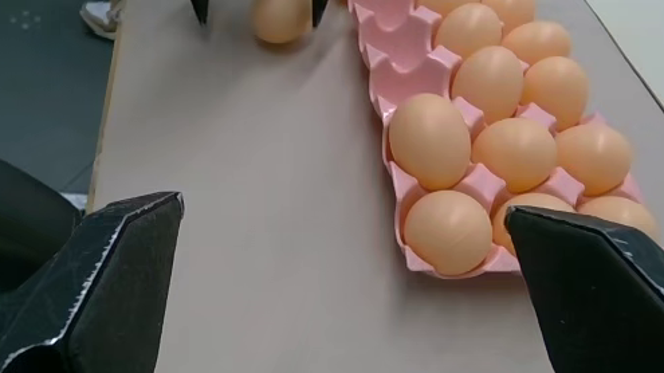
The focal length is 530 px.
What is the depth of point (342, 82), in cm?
34.2
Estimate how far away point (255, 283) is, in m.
0.241
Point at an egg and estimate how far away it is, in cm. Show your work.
Pixel: (447, 226)
Opposite edges: (415, 202), (483, 258)
Size in the image = sqrt((483 - 415)^2 + (258 - 202)^2) = 88 px
Real size: about 3.9 cm
Depth = focal length * real size / size in the image = 530 * 3.9 / 88 = 23.5 cm
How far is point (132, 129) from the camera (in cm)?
28.9
